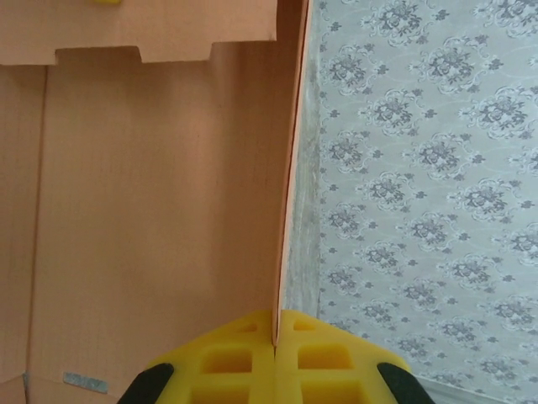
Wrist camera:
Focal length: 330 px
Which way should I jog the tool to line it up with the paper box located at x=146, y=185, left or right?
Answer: left
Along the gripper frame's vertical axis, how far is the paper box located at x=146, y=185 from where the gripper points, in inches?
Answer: up 1.0
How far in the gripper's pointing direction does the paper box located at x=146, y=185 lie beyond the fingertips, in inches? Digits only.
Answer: 1.7
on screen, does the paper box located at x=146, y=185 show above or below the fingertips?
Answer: above
